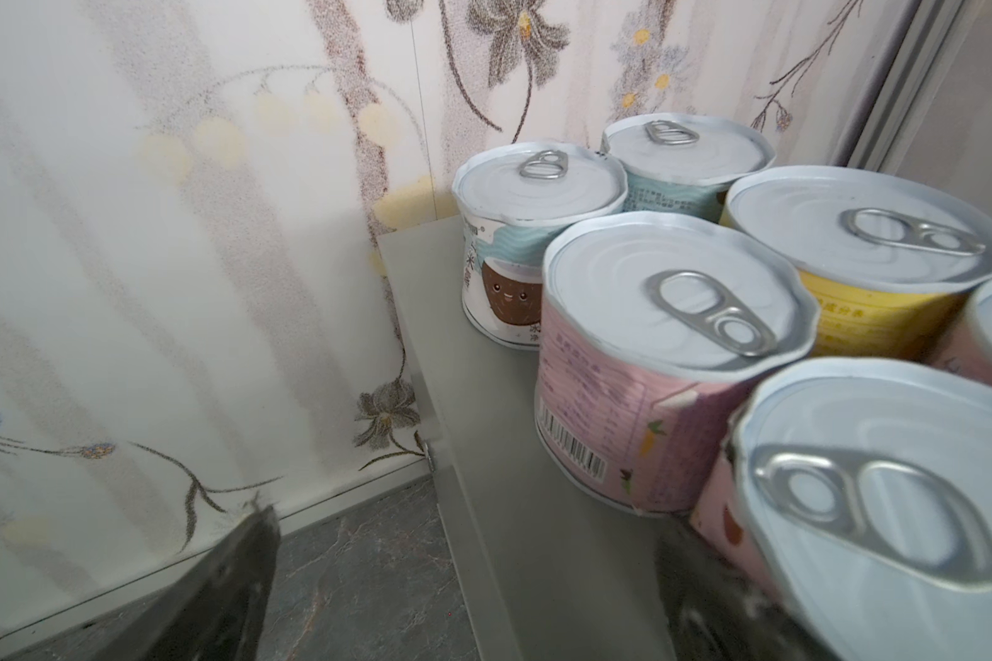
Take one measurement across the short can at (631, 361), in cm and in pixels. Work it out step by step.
Physical size ≈ 9.3 cm
Edge pixels: (557, 462), (730, 229)
Apparent size = √((730 − 557)² + (462 − 229)²) = 290 px
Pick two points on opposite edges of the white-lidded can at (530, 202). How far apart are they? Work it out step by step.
Physical size ≈ 9.1 cm
Edge pixels: (465, 312), (566, 143)
Apparent size = √((566 − 465)² + (312 − 143)²) = 197 px
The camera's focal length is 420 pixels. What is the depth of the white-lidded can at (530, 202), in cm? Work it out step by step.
Depth = focal length × physical size / apparent size = 420 × 9.1 / 197 = 19.4 cm
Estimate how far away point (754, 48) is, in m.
0.452
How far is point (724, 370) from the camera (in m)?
0.099
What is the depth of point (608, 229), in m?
0.149
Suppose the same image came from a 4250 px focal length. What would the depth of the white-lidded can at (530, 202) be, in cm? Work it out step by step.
Depth = focal length × physical size / apparent size = 4250 × 9.1 / 197 = 196.3 cm
